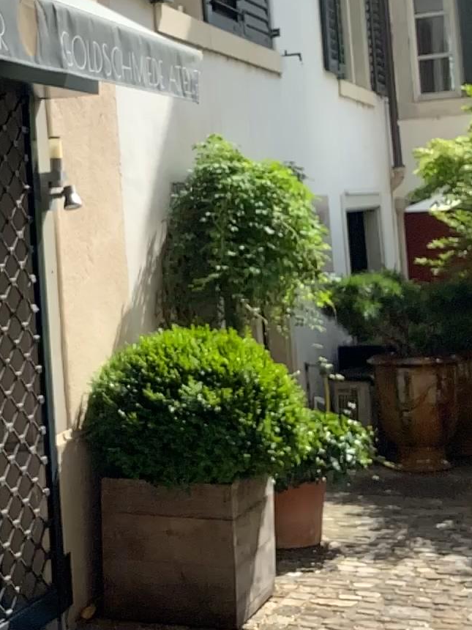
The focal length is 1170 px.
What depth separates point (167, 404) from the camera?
4.66 meters

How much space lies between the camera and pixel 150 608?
4.89 metres

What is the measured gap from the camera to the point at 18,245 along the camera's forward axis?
15.0 feet

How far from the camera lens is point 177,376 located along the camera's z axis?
486 centimetres

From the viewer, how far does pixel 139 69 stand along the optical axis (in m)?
3.78

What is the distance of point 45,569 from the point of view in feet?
15.7

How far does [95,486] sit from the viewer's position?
15.8 feet

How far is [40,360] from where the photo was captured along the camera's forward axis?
4.73 metres
